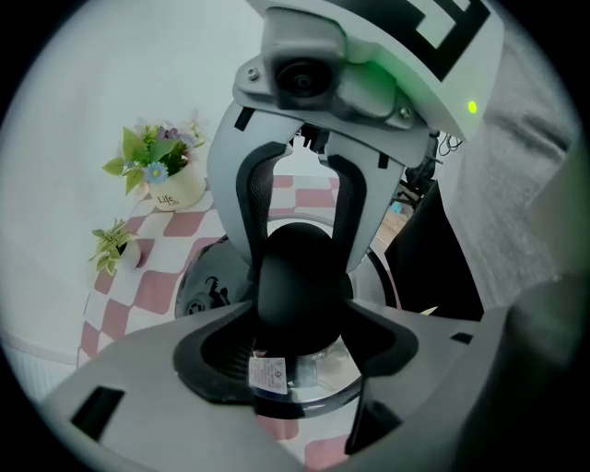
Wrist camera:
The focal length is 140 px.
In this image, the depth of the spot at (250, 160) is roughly 6.4 centimetres.
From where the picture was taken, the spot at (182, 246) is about 19.7 centimetres away.
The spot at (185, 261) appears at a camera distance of 18.2 centimetres.
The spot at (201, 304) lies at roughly 10.2 centimetres from the camera.
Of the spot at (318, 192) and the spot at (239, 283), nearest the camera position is the spot at (239, 283).
